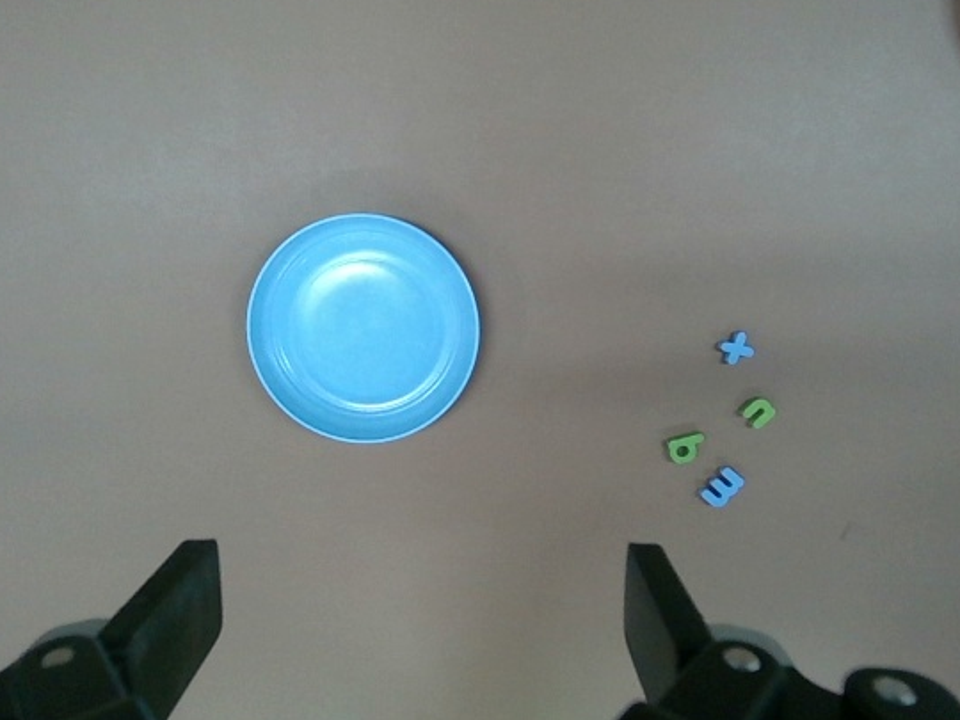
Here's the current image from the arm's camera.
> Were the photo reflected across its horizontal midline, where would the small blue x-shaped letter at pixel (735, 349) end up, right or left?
Right.
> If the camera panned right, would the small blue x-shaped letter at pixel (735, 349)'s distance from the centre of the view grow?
No.
